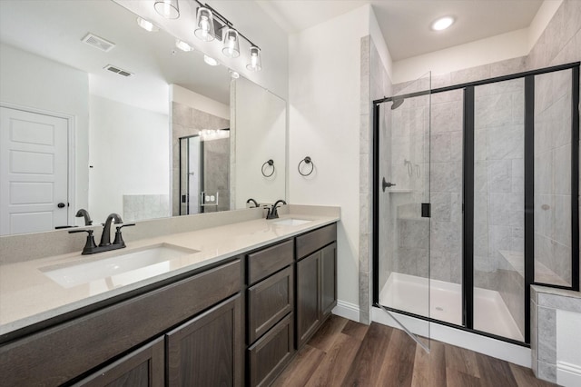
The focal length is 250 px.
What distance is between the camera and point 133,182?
1346 mm

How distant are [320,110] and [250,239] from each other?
1.50 m

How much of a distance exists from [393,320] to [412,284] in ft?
1.09

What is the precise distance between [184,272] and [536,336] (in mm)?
2063

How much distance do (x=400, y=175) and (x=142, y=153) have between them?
6.21 feet

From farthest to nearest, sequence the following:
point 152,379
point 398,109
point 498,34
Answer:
1. point 498,34
2. point 398,109
3. point 152,379

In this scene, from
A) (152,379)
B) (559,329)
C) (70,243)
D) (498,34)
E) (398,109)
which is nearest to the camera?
(152,379)

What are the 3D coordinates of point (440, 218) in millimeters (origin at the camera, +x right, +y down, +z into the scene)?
(1660, 276, 2742)

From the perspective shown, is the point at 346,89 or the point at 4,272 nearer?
the point at 4,272

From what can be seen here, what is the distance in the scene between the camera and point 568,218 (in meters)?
1.55

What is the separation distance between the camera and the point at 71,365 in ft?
2.06

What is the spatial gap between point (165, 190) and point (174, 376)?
986 millimetres

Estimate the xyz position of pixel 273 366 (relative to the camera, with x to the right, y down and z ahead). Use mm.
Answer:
(-93, 960, 1377)

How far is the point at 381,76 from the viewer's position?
2.52 m

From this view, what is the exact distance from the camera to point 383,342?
1851 millimetres

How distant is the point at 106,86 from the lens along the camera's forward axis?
4.05 feet

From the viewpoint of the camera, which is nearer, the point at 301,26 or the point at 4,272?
the point at 4,272

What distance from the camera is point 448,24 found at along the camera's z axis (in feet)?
7.66

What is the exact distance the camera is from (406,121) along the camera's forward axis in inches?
79.3

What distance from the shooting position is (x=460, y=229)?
8.63ft

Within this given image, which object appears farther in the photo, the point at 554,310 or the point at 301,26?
the point at 301,26

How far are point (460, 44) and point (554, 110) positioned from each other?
5.02ft

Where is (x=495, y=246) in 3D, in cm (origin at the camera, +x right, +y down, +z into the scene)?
(192, 50, 233)
